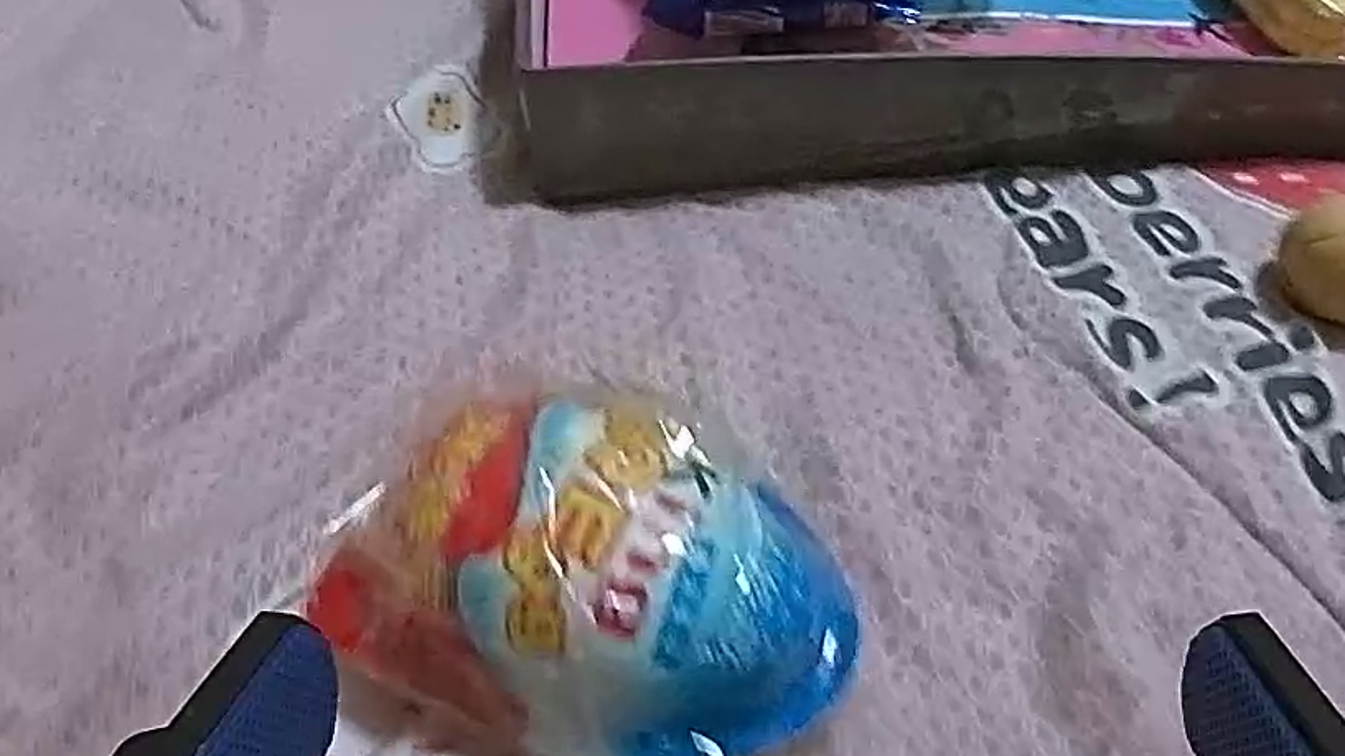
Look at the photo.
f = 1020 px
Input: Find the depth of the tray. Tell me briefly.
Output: From the viewpoint of this photo, the tray is 24.6 cm away.
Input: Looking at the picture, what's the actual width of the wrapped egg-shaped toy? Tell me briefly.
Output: The estimated width of the wrapped egg-shaped toy is 6.3 cm.
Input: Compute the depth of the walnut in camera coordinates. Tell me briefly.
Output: The depth of the walnut is 20.3 cm.
